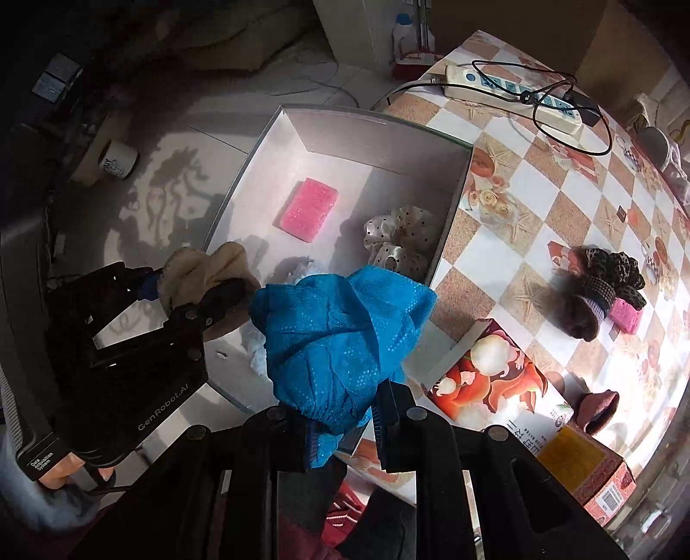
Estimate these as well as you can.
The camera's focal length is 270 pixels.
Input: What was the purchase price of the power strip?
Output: The purchase price of the power strip cannot be determined from the photo.
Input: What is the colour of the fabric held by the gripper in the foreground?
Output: Bright blue.
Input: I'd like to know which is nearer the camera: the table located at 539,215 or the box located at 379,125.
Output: The box
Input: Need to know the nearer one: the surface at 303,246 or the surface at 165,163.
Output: The surface at 303,246
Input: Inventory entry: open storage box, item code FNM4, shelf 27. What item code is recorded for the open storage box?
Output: The recorded item code is FNM4.
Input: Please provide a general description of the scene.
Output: A gripper holds a crumpled piece of fabric over an open box containing several small items, while a second gripper device is visible on the left. Beside the box is a table with a patterned checkered covering, on which there are a power strip, cartons and several small soft items. The tiled floor is visible in the background.
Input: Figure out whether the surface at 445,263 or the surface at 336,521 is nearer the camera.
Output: The surface at 445,263
